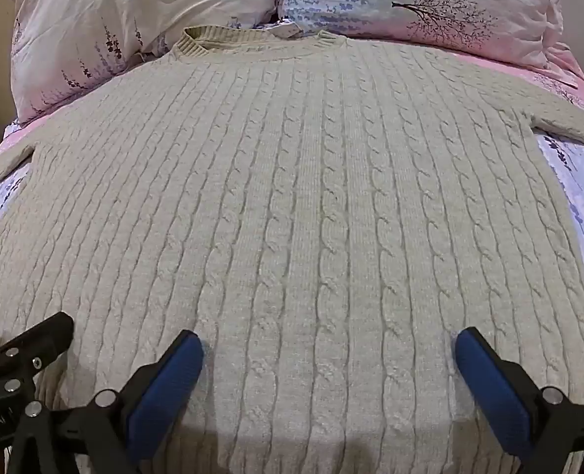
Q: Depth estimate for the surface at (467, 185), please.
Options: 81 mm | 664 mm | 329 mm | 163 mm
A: 163 mm
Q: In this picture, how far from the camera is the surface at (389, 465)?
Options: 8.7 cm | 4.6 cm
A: 8.7 cm
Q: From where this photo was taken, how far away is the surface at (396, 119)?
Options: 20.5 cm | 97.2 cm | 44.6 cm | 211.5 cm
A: 20.5 cm
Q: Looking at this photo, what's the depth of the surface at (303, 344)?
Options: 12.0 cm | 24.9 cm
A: 12.0 cm
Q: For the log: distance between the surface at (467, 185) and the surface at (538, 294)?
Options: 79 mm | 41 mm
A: 79 mm
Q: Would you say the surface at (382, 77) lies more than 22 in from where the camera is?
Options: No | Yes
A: No
